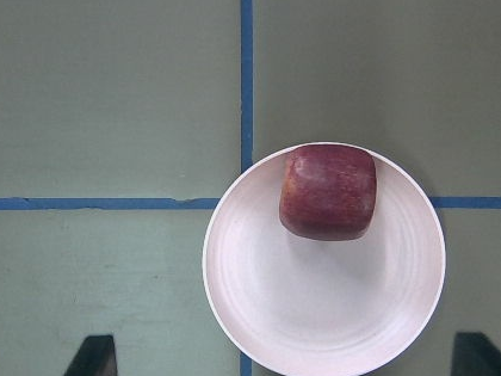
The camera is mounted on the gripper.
- Quick check: width of the apple in centimeters?
- approx. 6.5 centimetres
- Distance between the plate at 319,310 and the apple at 329,180 please
In centimeters, please.
- approx. 13.7 centimetres
- what depth is the plate at
In centimeters, please.
- approx. 47.6 centimetres
